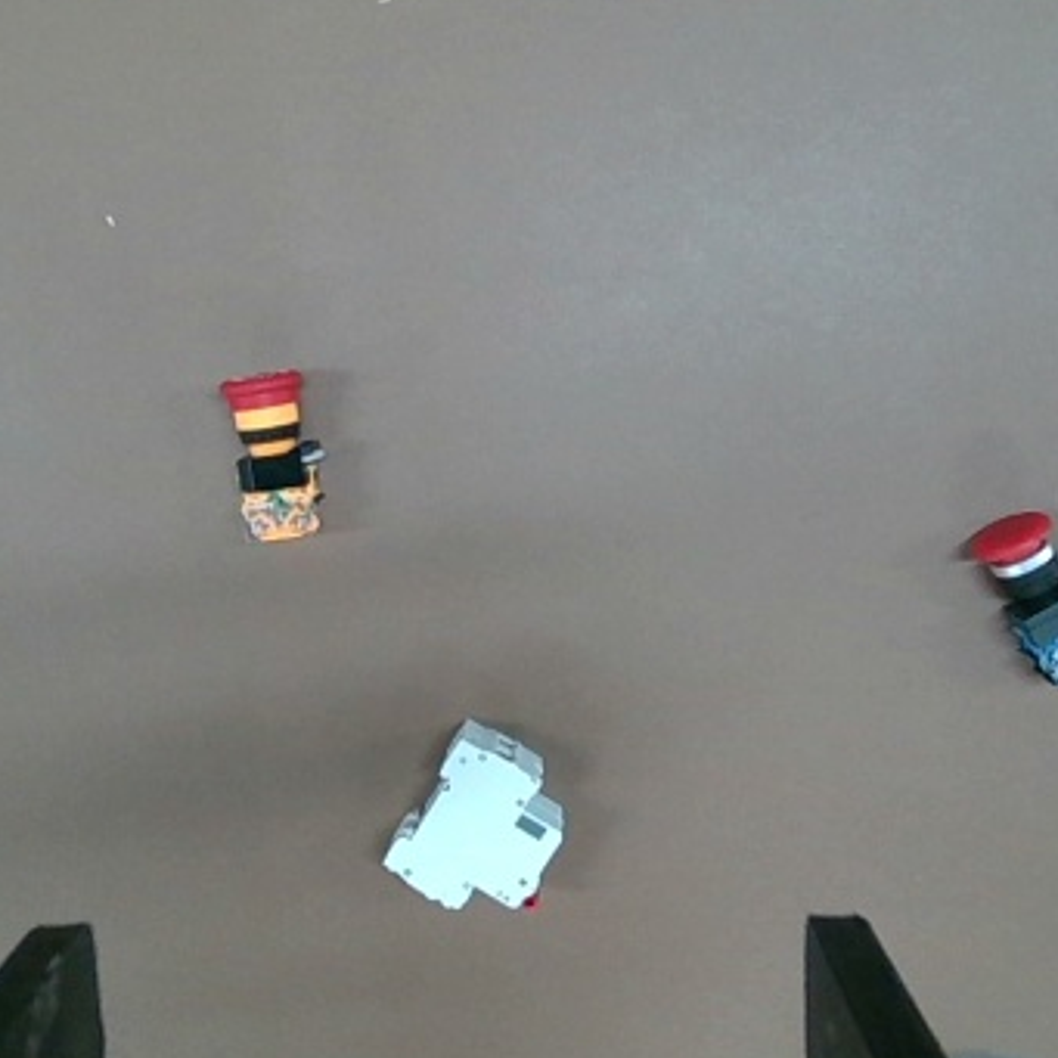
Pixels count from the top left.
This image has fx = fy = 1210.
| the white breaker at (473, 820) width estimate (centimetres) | 6.6 |
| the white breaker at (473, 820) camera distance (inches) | 22.2 |
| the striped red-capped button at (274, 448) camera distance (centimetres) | 55.4 |
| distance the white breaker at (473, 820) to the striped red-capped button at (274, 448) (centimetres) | 19.7 |
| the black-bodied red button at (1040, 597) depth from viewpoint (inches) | 21.7 |
